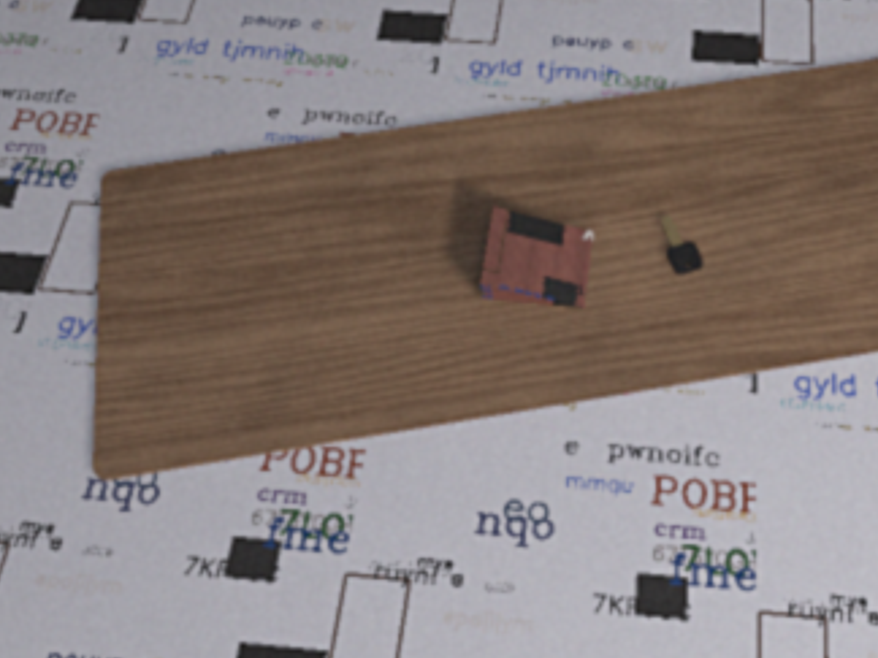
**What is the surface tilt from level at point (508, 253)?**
17°

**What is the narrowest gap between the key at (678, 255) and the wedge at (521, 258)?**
1.8 inches

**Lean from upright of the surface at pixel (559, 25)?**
90°

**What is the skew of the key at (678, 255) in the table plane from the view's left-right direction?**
74°

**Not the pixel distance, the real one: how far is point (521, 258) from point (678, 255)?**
4.0 inches

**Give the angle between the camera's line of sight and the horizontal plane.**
62°

